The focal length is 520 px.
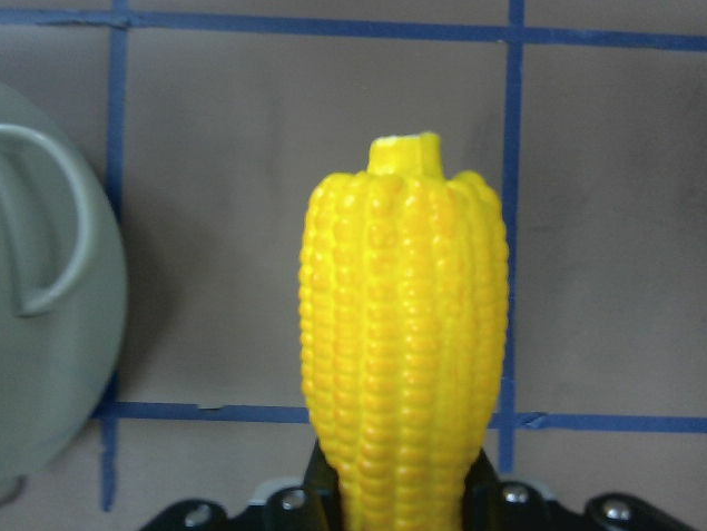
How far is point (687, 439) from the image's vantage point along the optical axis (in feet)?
1.023

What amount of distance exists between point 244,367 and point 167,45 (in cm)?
19.8

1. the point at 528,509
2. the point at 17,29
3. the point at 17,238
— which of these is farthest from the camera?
the point at 17,29

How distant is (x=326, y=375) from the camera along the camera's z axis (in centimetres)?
12.4

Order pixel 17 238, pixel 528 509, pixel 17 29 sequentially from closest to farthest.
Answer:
pixel 528 509 < pixel 17 238 < pixel 17 29

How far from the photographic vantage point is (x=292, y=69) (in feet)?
1.011

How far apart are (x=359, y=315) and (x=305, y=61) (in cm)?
23.5

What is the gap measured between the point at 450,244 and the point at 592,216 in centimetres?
23.2

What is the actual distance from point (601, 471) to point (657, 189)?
17.4 cm

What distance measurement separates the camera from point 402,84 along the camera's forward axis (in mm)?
309

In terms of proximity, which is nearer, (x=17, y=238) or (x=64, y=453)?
(x=17, y=238)

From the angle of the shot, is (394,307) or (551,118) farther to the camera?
(551,118)

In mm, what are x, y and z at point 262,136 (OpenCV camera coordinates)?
(-54, -77, 309)

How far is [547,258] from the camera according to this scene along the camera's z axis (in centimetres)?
31.1

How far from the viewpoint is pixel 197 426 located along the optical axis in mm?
310

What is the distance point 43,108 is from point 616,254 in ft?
1.158

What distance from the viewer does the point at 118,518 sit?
1.015ft

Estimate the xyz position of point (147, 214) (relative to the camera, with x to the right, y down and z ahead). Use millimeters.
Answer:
(-123, -31, 308)

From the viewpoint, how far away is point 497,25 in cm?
30.8

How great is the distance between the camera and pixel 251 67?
30.8 cm

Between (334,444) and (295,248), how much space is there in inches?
7.64

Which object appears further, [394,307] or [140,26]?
[140,26]

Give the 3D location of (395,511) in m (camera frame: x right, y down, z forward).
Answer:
(0.010, 0.058, 0.122)
